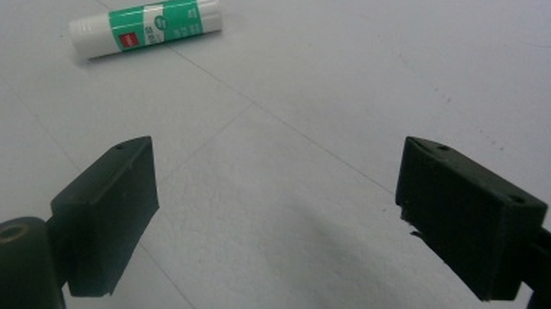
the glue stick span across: 2.4 centimetres
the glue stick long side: 9.5 centimetres
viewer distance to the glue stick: 19.8 centimetres
